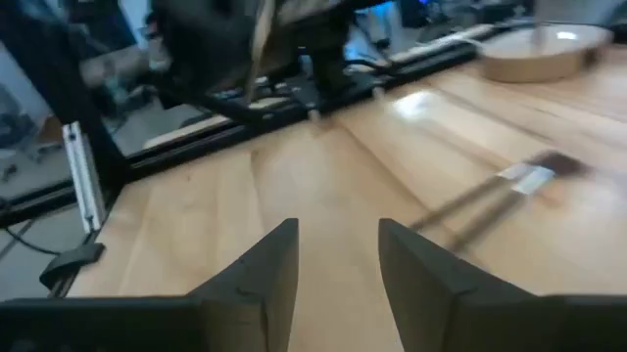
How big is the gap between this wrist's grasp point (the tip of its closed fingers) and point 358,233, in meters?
0.156

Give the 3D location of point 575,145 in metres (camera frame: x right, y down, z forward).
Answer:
(0.235, -0.028, 0.279)

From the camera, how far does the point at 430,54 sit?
0.552 meters

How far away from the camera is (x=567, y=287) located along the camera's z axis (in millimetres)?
179

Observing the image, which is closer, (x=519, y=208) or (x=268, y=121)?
(x=519, y=208)

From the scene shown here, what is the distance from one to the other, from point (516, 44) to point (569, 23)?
13.7 centimetres

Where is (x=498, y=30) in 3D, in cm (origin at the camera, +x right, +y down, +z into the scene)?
(33.4, -26.2, 56.3)

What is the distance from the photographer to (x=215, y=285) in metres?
0.062

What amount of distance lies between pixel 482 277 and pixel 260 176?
1.093 feet

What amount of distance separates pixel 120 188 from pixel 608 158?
1.843 ft

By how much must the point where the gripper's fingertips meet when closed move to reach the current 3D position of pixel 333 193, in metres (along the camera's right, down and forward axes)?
(0.012, -0.003, 0.208)

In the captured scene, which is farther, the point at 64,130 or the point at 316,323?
the point at 64,130

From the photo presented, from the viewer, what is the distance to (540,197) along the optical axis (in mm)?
240

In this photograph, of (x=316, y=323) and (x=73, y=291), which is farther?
(x=73, y=291)

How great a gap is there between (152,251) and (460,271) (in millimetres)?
314

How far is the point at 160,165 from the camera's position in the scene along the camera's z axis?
477 mm

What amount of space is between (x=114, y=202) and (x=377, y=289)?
387 mm

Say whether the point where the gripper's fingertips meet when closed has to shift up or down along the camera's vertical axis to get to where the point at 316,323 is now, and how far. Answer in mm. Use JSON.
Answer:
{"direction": "down", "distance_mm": 75}

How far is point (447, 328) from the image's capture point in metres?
0.064

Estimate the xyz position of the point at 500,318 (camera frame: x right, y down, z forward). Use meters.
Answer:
(0.030, 0.022, 0.049)

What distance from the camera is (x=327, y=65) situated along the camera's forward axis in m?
0.475

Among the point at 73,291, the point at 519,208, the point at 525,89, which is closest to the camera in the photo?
the point at 519,208

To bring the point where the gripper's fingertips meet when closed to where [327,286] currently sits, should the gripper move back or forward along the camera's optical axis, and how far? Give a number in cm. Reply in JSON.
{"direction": "forward", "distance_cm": 11.5}

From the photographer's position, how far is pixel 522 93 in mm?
385

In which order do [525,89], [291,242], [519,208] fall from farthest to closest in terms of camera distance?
1. [525,89]
2. [519,208]
3. [291,242]

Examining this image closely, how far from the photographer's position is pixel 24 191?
503mm

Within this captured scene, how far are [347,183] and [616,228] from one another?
20.2cm
